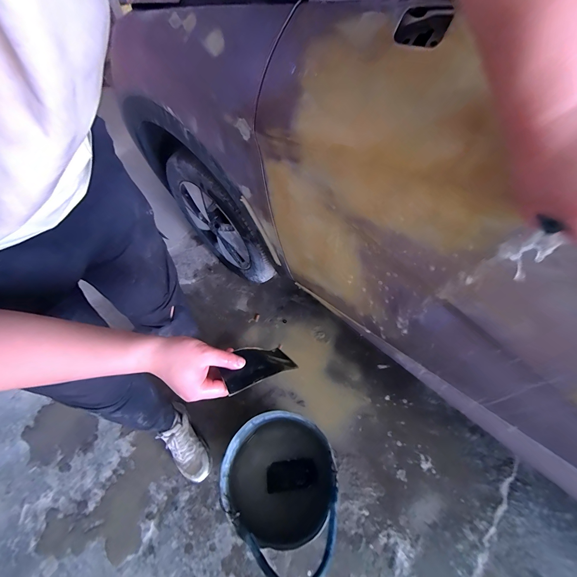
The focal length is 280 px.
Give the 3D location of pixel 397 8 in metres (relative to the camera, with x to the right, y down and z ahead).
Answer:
(0.127, -0.327, 0.327)

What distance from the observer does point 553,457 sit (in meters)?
0.606

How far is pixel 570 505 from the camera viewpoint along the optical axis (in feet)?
2.806

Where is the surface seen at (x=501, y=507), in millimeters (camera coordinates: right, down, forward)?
(665, 681, 873)

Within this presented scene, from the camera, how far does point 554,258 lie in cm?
32.0

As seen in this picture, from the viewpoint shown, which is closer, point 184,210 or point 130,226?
point 130,226

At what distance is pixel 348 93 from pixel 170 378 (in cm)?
46.5

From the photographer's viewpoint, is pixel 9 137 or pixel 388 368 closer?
pixel 9 137

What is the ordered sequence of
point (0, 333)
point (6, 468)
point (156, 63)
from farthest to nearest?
point (6, 468), point (156, 63), point (0, 333)

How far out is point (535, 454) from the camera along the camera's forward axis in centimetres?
63.9

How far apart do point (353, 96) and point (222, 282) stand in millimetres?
1189

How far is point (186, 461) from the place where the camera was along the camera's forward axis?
945 mm

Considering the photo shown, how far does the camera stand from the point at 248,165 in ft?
2.095

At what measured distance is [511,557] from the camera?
2.647 feet

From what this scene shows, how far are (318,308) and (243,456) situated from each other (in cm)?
67.3

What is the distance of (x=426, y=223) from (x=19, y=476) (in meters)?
1.561

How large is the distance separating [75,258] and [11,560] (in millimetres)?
1119

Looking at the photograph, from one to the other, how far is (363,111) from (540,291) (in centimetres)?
33.5

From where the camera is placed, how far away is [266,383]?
3.774 feet

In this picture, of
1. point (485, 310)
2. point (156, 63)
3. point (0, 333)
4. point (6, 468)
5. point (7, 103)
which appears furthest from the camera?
point (6, 468)

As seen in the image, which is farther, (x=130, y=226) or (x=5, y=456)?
(x=5, y=456)

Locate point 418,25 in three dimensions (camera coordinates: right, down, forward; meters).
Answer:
(0.155, -0.314, 0.334)

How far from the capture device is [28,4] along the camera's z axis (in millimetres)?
162
